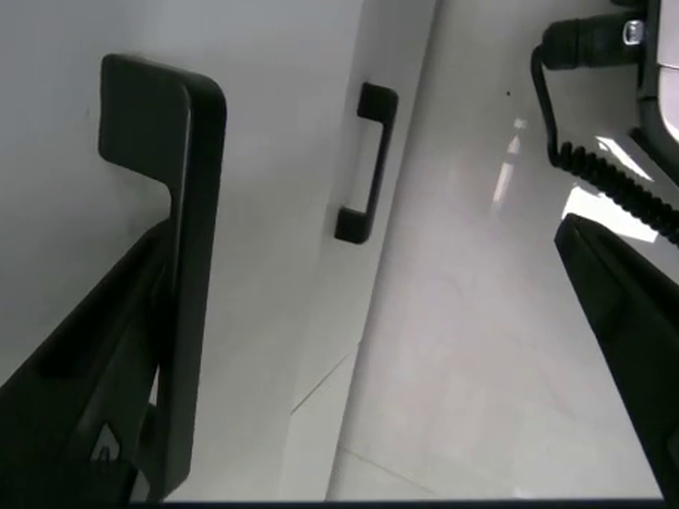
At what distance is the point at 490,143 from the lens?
1.536 ft

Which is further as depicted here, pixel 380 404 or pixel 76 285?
pixel 380 404

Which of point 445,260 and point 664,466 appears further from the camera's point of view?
point 445,260

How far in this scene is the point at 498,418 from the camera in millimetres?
532

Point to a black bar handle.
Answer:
(194, 272)

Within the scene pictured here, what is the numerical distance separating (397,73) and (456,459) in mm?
439

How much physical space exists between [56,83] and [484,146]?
41.5cm

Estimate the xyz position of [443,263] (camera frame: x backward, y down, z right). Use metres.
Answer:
(-0.520, 0.010, 0.114)

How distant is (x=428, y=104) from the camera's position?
482mm

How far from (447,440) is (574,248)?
0.499 metres

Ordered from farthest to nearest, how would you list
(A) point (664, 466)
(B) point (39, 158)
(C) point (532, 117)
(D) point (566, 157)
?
(C) point (532, 117), (D) point (566, 157), (B) point (39, 158), (A) point (664, 466)

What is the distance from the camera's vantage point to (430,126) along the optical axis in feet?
1.600

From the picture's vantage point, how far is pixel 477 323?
0.520 metres

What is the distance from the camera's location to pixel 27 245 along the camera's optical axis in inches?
5.02

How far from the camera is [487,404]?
0.535m

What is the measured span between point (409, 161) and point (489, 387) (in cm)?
26.5

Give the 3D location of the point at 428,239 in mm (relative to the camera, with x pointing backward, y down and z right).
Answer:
(-520, -16, 98)

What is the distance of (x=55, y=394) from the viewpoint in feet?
0.249
